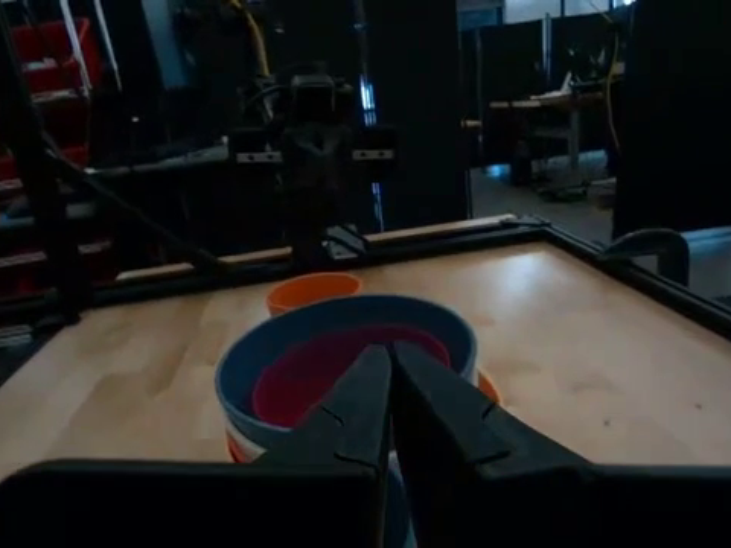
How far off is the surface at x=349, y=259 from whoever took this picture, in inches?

Relative to the camera, the surface at x=349, y=259 sits at a depth of 30.0 in.

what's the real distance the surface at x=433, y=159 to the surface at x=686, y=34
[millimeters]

The distance of the surface at x=433, y=159 from the surface at x=686, y=34 is about 1691 mm.

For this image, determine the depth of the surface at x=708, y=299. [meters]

The distance between the lens and the surface at x=708, y=299 is 0.499 m.

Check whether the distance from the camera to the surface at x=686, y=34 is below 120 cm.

No.

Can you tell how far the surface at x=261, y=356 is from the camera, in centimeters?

The surface at x=261, y=356 appears at a camera distance of 33.4 cm.

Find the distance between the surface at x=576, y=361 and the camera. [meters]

The surface at x=576, y=361 is at a depth of 0.449 m.

